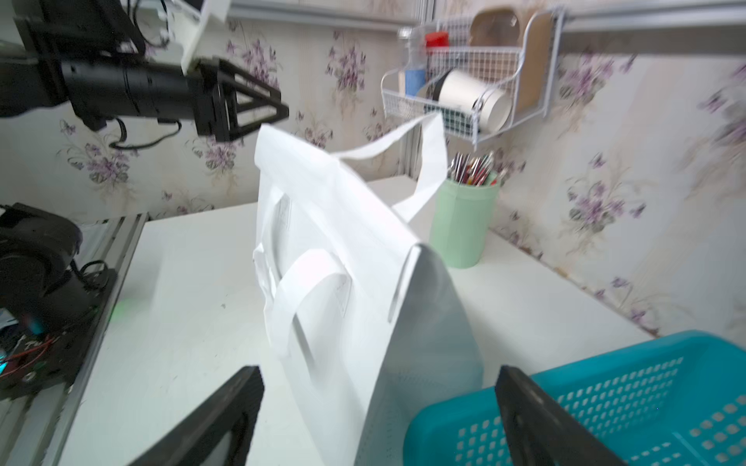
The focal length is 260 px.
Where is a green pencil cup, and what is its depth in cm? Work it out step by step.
Pixel: (464, 207)
Edges: (436, 211), (489, 224)
Size in the image = √((489 - 436)² + (224 - 211)²) = 55 px
Actual size ≈ 9.5 cm
Depth = focal length × actual size / size in the image = 260 × 9.5 / 55 = 44.9 cm
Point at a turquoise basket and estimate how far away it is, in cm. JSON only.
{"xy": [656, 397], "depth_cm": 27.5}
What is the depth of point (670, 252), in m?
0.398
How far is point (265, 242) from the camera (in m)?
0.241
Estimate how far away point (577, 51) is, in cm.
45.1
